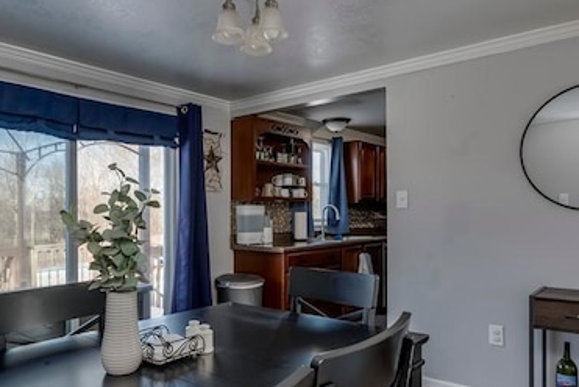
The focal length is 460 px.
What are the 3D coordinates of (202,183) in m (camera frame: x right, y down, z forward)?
(-0.75, -0.08, 3.88)

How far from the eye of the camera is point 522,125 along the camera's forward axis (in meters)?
2.84

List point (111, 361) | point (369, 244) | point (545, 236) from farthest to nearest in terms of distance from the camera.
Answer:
point (369, 244)
point (545, 236)
point (111, 361)

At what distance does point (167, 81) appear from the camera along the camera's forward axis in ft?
12.0

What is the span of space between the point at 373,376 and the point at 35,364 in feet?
3.16

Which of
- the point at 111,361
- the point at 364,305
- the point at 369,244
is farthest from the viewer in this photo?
the point at 369,244

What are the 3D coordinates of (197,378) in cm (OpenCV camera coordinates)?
(-25, 50, 119)

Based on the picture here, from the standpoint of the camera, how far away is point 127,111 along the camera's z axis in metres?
3.49

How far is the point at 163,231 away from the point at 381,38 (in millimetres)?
2282

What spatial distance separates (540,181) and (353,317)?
1.40m

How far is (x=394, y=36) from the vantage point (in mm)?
2833

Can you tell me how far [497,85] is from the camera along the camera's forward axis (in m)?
2.94

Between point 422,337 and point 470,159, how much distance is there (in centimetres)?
195

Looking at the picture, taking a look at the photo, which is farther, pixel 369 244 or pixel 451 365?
pixel 369 244

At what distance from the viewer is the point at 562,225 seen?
267cm

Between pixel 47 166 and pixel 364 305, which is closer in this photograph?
pixel 364 305

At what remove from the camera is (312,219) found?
5387 mm

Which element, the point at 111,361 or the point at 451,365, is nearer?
the point at 111,361

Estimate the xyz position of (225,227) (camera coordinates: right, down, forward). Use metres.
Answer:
(-0.60, 0.32, 4.24)

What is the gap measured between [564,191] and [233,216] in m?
2.65

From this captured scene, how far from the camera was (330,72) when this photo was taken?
139 inches

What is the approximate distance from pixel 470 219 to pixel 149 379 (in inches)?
94.0

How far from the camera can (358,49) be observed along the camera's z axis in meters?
3.03
